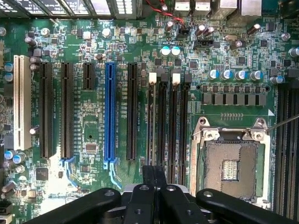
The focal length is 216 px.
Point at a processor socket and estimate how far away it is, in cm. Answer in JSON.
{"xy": [229, 164], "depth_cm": 20.6}
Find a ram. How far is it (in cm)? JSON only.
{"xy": [152, 126], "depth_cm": 20.6}
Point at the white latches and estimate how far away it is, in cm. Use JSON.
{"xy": [152, 77], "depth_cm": 18.8}
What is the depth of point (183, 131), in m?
0.205
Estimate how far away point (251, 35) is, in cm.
20.3
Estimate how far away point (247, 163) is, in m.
0.206
